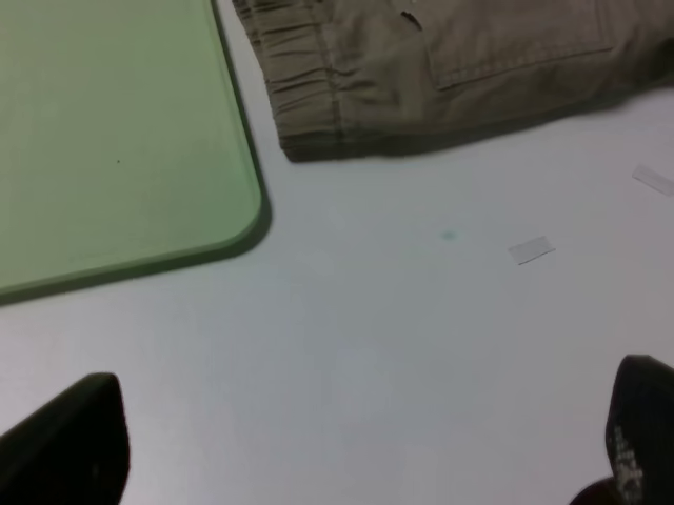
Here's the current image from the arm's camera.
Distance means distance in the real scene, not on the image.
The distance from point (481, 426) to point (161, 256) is twenty-one centimetres.
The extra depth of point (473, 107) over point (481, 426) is eight centimetres.
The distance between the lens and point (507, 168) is forty-four centimetres.
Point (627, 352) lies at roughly thirty-seven centimetres from the camera.
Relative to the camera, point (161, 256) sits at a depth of thirty-eight centimetres.
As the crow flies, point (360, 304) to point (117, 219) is sixteen centimetres.
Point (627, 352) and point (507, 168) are fourteen centimetres apart.
